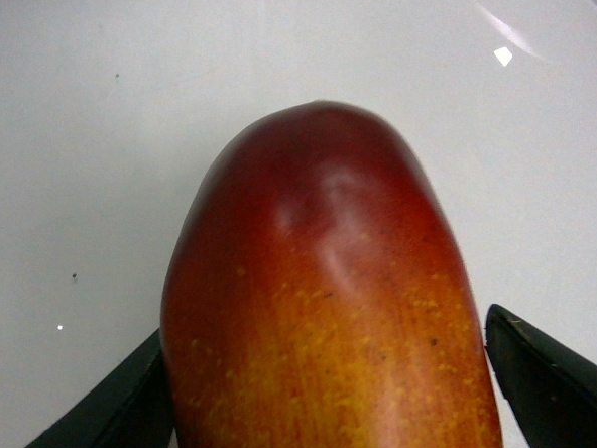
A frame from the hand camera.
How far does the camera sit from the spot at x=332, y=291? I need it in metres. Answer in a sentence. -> The range from the camera to the spot at x=332, y=291 is 0.066 metres.
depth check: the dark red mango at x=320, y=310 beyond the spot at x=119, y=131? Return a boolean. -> false
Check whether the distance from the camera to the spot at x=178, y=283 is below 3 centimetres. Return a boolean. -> false
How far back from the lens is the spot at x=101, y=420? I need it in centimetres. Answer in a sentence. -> Relative to the camera, the spot at x=101, y=420 sits at a depth of 6.4 centimetres.
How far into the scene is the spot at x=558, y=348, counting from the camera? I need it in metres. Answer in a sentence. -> Looking through the camera, the spot at x=558, y=348 is about 0.080 metres away.
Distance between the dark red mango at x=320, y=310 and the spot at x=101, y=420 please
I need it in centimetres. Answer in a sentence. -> The estimated distance from the spot at x=101, y=420 to the dark red mango at x=320, y=310 is 3.9 centimetres.
